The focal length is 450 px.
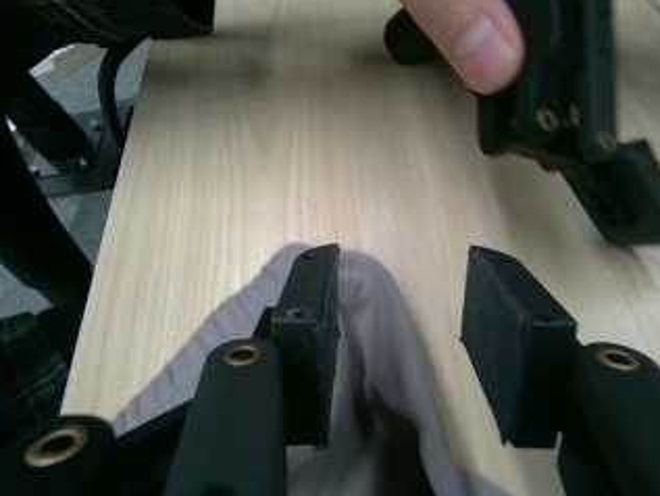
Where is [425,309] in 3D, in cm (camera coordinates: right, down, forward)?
(3.2, 2.1, 15.0)

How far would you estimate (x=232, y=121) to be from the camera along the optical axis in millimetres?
215

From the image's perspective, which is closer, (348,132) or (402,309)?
(402,309)

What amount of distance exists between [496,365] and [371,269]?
8.1 cm

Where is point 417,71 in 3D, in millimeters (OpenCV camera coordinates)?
(42, -84, 212)

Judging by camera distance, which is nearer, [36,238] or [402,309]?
[402,309]

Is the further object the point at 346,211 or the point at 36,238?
the point at 36,238

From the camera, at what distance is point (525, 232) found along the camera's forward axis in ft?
0.52

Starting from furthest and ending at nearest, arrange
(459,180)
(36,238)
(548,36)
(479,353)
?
(36,238)
(459,180)
(548,36)
(479,353)

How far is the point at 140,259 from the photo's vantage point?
7.14 inches

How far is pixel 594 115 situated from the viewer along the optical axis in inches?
4.48

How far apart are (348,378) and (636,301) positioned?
0.310 feet

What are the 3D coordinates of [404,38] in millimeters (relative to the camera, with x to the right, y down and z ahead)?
(34, -94, 201)

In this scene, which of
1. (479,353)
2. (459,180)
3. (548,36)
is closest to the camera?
(479,353)

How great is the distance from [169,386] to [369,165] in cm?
11.0

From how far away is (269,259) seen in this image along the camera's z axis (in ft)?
0.56

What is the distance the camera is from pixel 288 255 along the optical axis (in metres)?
0.17

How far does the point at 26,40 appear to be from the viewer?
206mm

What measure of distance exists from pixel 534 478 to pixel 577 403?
70 mm

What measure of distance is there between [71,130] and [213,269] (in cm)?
135.2

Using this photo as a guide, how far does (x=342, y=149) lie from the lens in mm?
194

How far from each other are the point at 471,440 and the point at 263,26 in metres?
0.23

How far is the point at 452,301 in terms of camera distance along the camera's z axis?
149mm
